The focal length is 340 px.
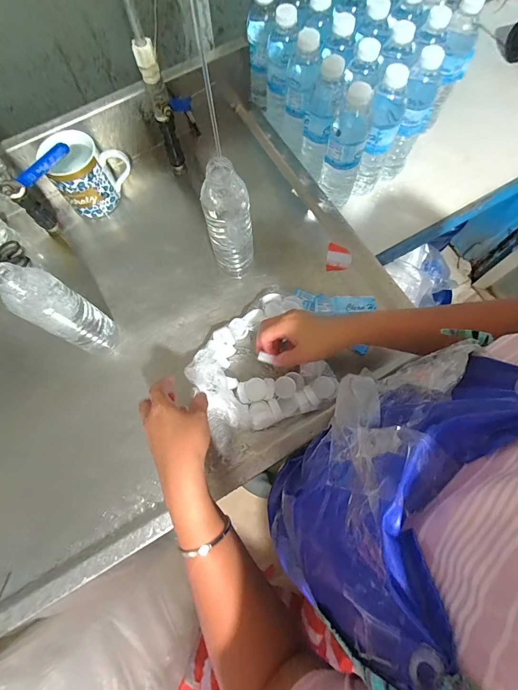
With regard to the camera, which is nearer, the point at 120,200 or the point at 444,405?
the point at 444,405

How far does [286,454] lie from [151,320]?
11.80 inches

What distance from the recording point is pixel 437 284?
95.9 centimetres

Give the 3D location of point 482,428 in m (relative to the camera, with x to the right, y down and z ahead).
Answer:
(0.136, 0.051, 0.205)

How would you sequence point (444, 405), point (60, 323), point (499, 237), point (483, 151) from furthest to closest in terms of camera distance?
point (499, 237), point (483, 151), point (60, 323), point (444, 405)

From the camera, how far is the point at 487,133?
67.8cm

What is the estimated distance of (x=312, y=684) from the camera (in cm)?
22.8

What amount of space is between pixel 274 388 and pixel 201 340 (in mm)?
138

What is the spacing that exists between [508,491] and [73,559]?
51.0cm

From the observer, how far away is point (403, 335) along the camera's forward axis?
0.414m

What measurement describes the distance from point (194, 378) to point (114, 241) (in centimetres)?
34.2

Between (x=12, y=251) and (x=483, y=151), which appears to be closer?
(x=12, y=251)

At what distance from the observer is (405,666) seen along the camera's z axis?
0.512ft

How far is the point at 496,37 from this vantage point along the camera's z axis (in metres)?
0.740

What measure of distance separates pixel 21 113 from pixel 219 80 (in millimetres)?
368

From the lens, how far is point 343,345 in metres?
0.430

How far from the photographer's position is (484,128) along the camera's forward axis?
2.229 ft

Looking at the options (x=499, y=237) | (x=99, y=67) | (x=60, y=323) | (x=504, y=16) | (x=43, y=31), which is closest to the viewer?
(x=60, y=323)

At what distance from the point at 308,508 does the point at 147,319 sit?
39.4 cm

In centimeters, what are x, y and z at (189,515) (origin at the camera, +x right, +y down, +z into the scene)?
(-6.5, 16.0, 31.6)

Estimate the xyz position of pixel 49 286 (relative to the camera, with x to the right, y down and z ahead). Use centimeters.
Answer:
(-24.2, -6.8, 38.9)

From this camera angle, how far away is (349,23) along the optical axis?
0.486 m

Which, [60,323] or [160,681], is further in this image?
[160,681]
